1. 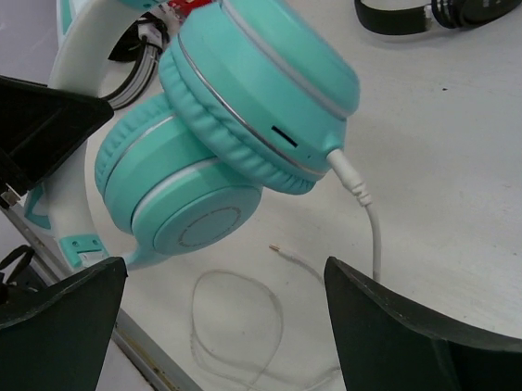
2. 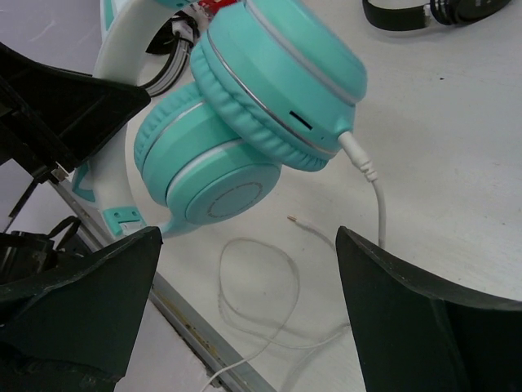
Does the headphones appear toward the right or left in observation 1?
right
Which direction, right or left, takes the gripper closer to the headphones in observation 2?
right
